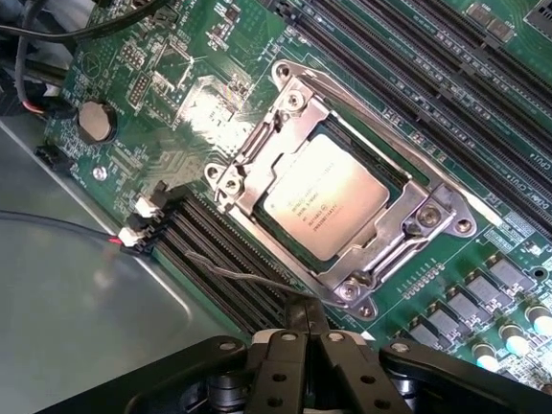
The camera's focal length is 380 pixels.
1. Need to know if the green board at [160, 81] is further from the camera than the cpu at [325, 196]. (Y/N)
Y.
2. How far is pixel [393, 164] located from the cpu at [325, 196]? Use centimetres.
2.9 centimetres.
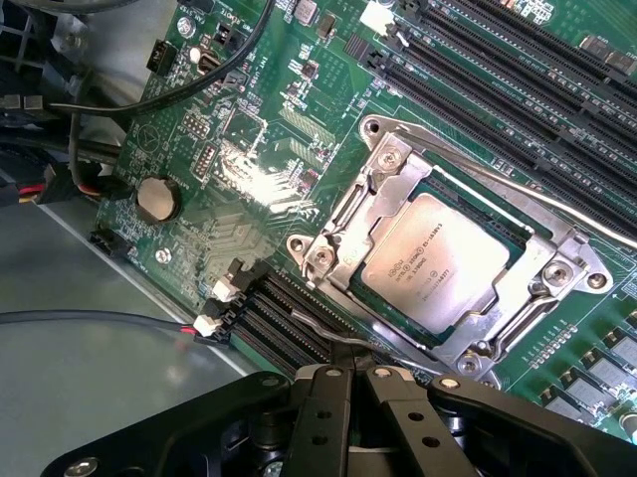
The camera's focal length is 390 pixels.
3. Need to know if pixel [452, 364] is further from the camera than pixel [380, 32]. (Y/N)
Y.
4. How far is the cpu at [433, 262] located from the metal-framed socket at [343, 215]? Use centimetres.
3.8 centimetres.
